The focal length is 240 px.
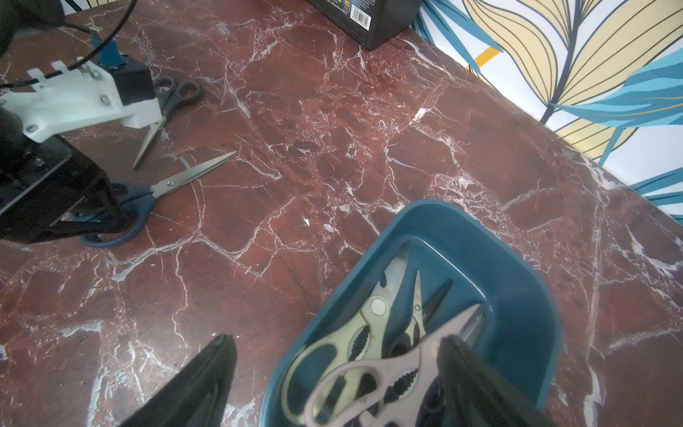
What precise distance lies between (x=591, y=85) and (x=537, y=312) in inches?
14.58

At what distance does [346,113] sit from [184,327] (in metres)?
0.312

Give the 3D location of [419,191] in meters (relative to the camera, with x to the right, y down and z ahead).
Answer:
(0.112, -0.024, 0.319)

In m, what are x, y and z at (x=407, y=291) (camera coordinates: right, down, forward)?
(0.078, 0.083, 0.262)

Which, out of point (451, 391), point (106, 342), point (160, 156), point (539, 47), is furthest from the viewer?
point (539, 47)

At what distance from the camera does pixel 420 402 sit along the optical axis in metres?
0.193

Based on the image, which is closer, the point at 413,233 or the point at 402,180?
the point at 413,233

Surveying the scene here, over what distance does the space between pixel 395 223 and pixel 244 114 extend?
249mm

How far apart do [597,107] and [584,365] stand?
1.179 feet

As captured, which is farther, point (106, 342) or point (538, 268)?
point (538, 268)

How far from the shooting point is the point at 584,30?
343 mm

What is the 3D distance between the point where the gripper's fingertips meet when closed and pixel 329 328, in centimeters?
15.0

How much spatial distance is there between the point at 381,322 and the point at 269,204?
0.170 meters

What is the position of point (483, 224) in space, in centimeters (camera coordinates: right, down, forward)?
(19.3, 1.7, 31.3)

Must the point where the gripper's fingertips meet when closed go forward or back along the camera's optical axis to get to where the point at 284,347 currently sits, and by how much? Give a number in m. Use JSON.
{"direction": "forward", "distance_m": 0.132}

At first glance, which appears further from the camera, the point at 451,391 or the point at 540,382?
the point at 540,382

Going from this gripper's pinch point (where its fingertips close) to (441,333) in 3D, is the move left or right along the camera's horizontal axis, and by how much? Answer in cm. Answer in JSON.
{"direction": "right", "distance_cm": 10.1}

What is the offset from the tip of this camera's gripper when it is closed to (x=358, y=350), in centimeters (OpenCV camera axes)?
(2.1, 6.9, 12.6)

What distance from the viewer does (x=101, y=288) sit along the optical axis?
22.5 cm

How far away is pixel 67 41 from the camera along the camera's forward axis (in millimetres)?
336

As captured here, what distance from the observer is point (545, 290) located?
8.49 inches

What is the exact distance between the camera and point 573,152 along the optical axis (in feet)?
1.274

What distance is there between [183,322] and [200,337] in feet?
0.071

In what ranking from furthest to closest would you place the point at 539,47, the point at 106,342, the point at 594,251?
1. the point at 539,47
2. the point at 594,251
3. the point at 106,342

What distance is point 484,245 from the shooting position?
24.0 cm

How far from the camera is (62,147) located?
16.4 centimetres

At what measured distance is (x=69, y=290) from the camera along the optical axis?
8.69 inches
